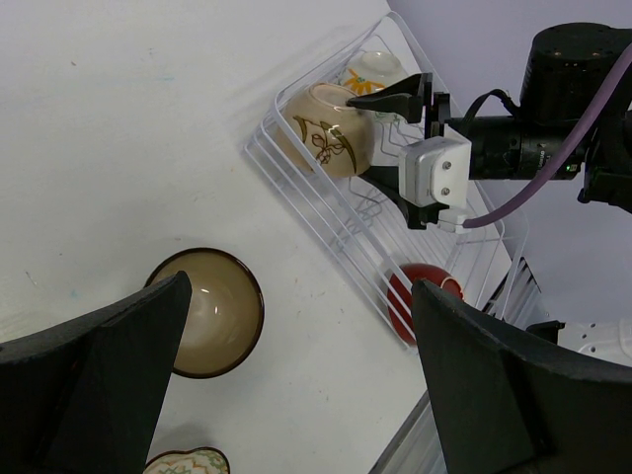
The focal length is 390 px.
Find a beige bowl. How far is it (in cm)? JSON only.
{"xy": [224, 320], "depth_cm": 38.5}
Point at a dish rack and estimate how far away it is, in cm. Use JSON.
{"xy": [371, 249], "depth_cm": 56.0}
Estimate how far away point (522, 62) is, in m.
0.676
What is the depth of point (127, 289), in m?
0.356
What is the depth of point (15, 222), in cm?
31.5
